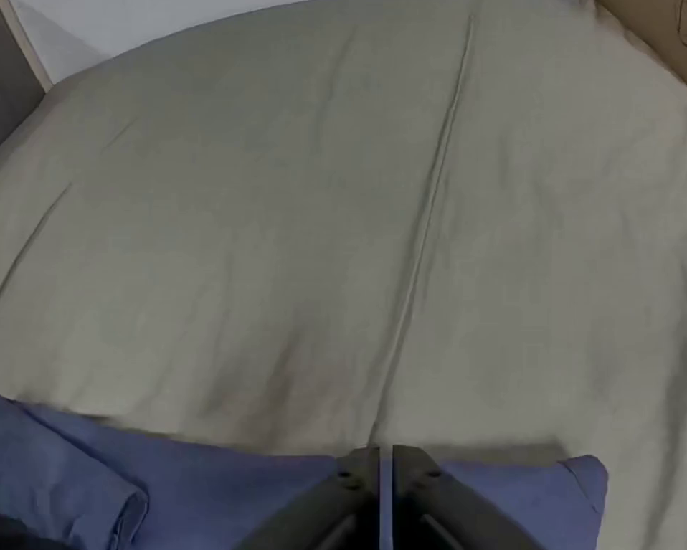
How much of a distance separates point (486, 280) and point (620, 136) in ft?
0.85

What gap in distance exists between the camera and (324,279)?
30.7cm

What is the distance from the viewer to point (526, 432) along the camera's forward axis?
21.3 cm

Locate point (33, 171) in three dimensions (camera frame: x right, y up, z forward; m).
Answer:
(-0.553, 0.184, 0.577)

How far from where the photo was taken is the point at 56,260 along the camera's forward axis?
39.6cm

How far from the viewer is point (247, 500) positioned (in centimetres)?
21.2

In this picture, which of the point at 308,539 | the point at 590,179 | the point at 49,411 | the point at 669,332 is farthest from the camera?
the point at 590,179

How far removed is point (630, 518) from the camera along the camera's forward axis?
0.17 m

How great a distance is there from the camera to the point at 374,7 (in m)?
0.69

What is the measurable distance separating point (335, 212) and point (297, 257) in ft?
0.18

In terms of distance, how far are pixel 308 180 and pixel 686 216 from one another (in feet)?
1.18

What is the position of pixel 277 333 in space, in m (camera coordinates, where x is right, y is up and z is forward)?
(-0.048, -0.042, 0.286)

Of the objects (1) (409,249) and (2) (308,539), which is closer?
(2) (308,539)

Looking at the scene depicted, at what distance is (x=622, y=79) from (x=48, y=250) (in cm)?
76.9

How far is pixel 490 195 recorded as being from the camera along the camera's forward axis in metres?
0.33

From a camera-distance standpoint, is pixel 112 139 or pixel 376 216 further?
pixel 112 139

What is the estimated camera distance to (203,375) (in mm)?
276

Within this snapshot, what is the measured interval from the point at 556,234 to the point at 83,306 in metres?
0.43

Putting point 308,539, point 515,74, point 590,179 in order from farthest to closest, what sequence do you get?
point 515,74 > point 590,179 > point 308,539

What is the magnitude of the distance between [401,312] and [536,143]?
0.23 m

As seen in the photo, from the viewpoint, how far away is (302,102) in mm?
479

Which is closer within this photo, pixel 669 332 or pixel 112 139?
pixel 669 332

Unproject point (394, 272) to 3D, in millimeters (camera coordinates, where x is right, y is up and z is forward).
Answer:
(38, 2, 299)
